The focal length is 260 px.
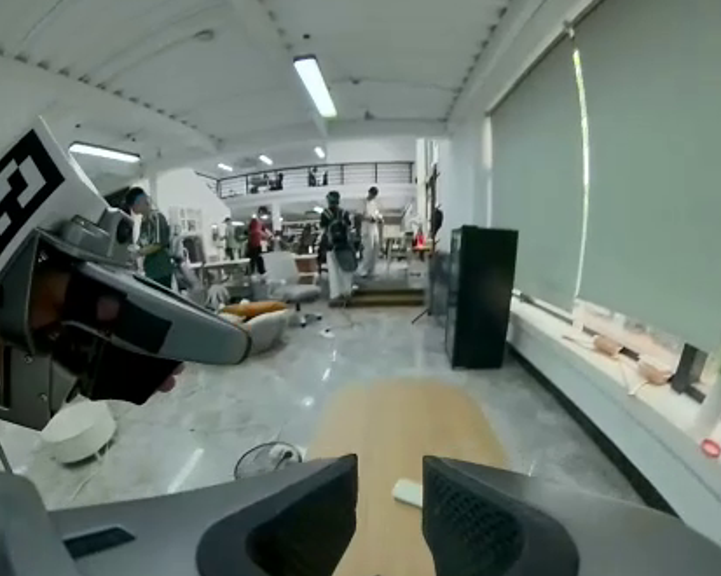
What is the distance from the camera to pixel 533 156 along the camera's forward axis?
1.89 metres

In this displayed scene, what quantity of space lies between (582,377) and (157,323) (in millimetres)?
1645

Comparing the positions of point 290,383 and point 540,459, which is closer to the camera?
point 540,459

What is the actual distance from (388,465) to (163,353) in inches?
22.29

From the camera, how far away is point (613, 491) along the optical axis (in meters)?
0.58

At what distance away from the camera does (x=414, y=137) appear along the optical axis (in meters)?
3.91

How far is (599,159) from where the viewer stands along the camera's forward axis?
111.7 centimetres

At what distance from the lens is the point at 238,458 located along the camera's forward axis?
106.7cm

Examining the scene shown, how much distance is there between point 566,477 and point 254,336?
235.1cm

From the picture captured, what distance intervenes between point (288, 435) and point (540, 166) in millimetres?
2625

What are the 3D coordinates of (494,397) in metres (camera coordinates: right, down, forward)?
(0.842, 0.674, 1.420)

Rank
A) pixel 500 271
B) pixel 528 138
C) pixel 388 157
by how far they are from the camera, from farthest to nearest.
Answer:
pixel 388 157 → pixel 528 138 → pixel 500 271

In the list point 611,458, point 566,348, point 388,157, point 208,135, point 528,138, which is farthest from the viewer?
point 388,157

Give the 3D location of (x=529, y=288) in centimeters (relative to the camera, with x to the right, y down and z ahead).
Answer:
(148.0, -2.9, 203.8)

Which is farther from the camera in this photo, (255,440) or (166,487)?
(255,440)

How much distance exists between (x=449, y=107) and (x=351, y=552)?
448.0cm

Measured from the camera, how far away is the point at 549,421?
110.8 centimetres

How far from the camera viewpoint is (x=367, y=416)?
71.1 centimetres

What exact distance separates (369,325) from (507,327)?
1.65 meters

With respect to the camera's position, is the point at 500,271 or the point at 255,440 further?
the point at 500,271

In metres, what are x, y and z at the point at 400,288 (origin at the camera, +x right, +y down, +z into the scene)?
(0.637, 0.006, 4.161)

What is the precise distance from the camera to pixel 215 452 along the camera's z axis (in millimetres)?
1096

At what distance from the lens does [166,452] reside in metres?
1.07
